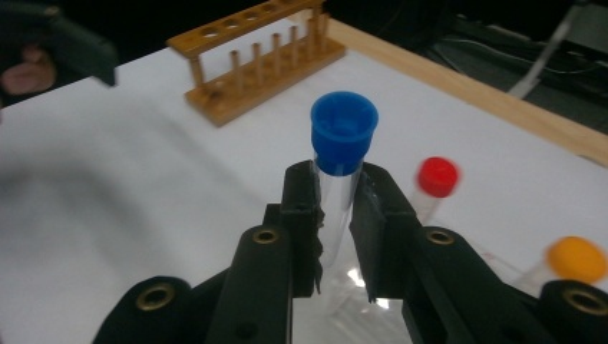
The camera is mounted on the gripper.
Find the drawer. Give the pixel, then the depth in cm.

I'd need a view that shows the drawer, and this one doesn't.

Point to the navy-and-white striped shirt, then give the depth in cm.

This photo doesn't show any navy-and-white striped shirt.

